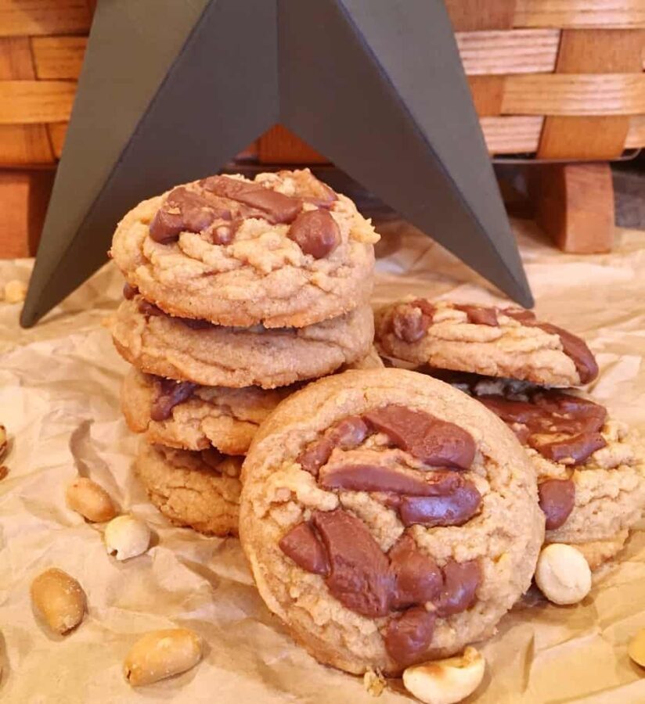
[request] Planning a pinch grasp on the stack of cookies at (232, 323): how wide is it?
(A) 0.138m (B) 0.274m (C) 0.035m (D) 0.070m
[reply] D
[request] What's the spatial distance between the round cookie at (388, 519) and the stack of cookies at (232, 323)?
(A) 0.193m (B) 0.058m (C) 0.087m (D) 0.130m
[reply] B
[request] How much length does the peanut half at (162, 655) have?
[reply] 0.019m.
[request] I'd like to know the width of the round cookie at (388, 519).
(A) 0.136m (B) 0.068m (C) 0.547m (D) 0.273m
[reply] B
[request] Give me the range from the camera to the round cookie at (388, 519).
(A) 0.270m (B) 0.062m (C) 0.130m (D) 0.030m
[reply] A
